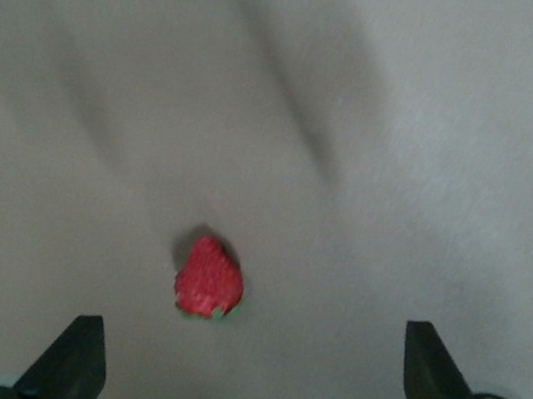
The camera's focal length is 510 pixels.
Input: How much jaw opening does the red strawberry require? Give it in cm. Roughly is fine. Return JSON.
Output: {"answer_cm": 3}
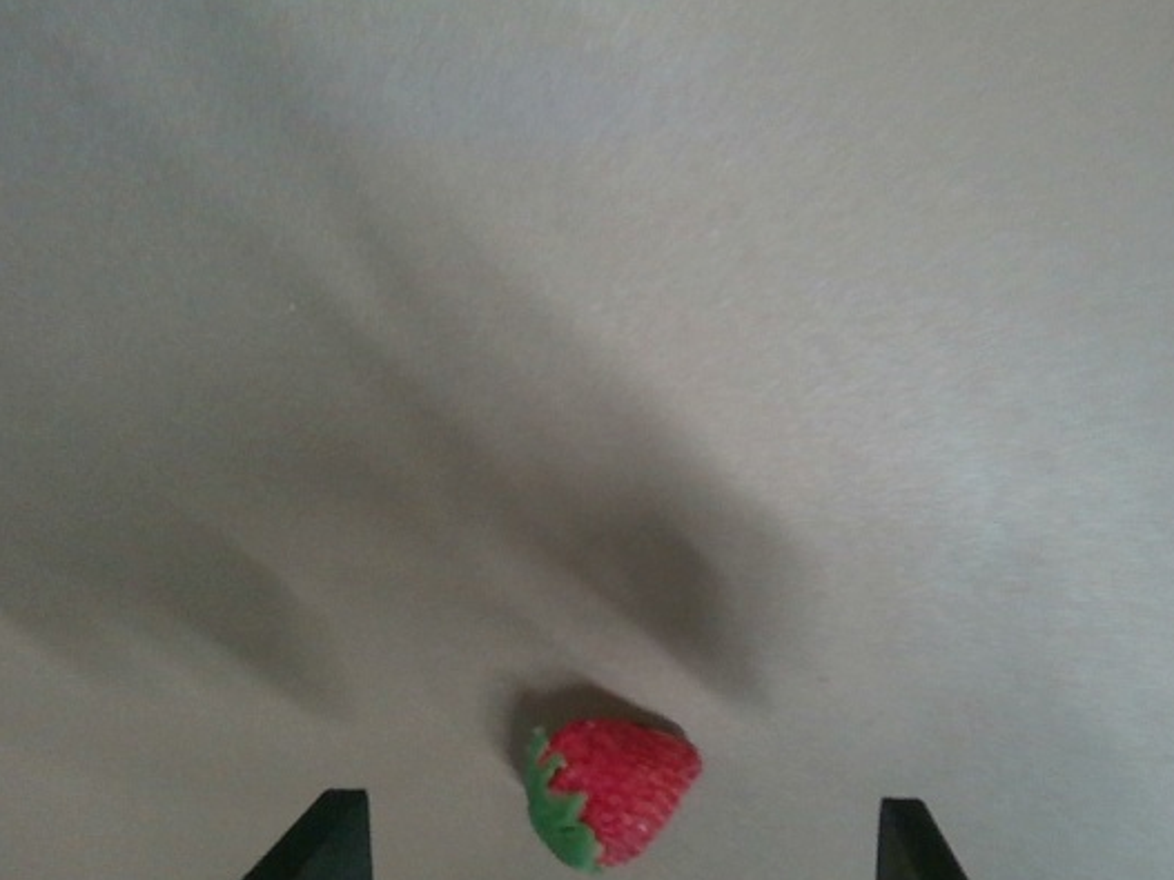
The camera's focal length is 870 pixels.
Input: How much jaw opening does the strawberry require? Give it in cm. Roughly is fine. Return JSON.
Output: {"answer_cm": 3}
